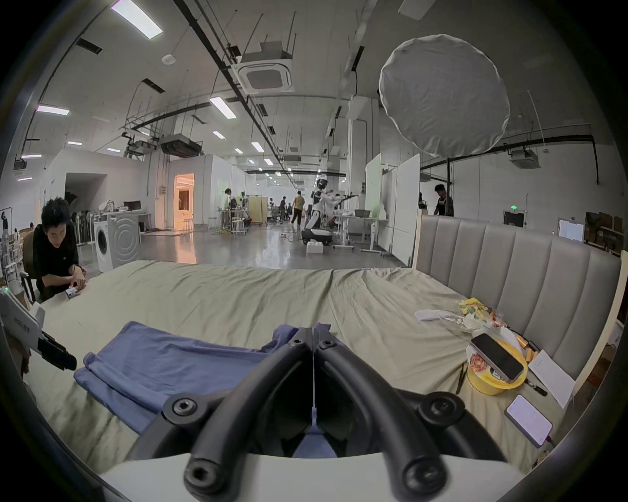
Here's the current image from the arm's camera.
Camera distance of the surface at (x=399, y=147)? 6.16 m
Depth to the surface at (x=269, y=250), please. 3.76 m
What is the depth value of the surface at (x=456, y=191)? 6.84 m
